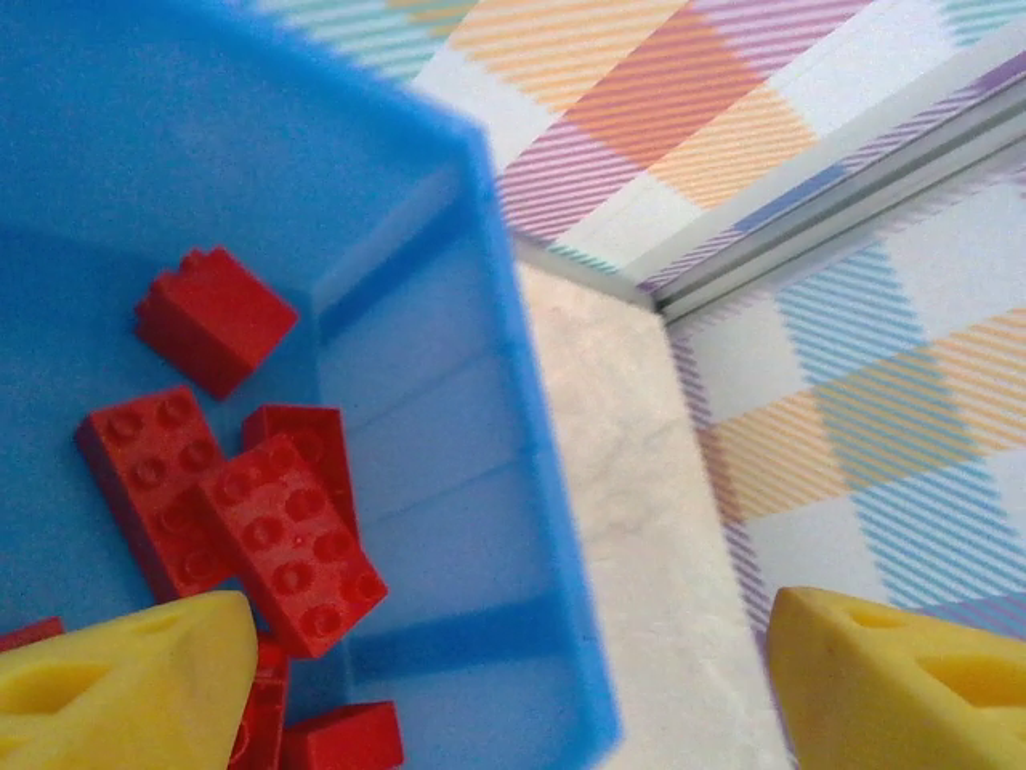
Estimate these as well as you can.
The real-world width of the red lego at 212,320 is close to 1.7 inches.
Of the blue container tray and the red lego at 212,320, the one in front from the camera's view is the blue container tray.
